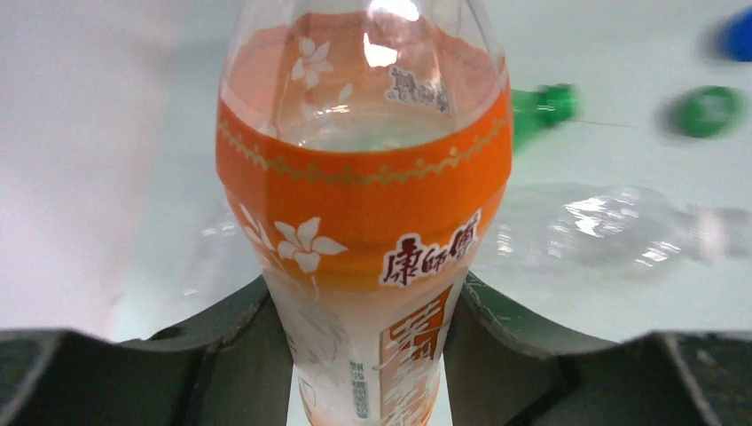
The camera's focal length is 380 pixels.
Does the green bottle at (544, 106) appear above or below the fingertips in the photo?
above
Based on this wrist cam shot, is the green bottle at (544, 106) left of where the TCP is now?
nope
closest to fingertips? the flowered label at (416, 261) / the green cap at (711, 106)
flowered label
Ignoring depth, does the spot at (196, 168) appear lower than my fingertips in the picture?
nope
